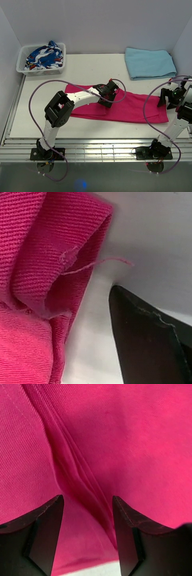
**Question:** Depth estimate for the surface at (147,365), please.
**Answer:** 10.5 centimetres

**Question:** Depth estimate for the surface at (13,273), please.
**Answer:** 9.9 centimetres

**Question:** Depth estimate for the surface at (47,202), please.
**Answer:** 10.7 centimetres

